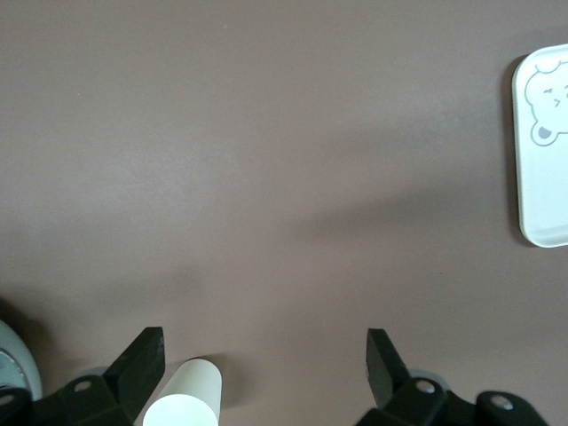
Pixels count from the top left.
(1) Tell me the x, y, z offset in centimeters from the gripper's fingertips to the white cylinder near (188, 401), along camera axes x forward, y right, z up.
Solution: [18.0, -8.9, -12.4]
